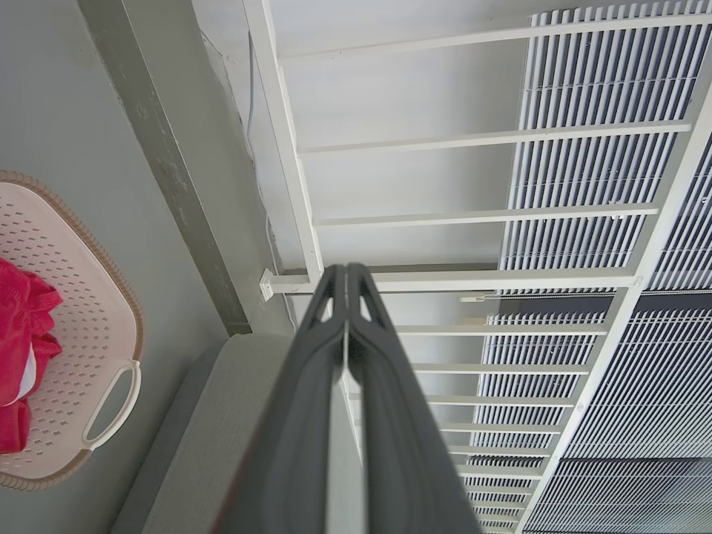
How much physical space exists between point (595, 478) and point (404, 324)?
1019 mm

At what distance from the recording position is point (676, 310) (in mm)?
1025

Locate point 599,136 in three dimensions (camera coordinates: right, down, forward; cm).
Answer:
(48.9, -26.2, 73.7)

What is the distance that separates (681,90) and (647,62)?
0.090 m

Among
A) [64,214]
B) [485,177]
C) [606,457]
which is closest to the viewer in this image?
[64,214]

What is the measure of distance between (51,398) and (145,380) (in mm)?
249

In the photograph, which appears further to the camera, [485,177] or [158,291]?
[485,177]

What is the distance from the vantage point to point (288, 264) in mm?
1203

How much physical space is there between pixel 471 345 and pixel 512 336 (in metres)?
0.153

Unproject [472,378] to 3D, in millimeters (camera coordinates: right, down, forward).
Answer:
(398, 383, 1280)

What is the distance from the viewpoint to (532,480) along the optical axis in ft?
4.640

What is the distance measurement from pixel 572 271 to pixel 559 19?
580 mm

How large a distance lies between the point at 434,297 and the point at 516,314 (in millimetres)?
244

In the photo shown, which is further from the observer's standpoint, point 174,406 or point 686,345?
point 686,345

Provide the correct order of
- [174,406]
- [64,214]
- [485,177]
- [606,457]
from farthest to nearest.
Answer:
[606,457], [485,177], [174,406], [64,214]

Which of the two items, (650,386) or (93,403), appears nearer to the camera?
(93,403)

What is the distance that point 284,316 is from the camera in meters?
1.230

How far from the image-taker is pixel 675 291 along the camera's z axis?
3.279 ft

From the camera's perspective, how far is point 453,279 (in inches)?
38.60

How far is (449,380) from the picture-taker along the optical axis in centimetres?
129.9

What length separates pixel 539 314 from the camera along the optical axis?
3.574 feet

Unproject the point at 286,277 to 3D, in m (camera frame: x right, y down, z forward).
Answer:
(-0.203, 0.030, 1.043)

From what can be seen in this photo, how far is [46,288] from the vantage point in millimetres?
400
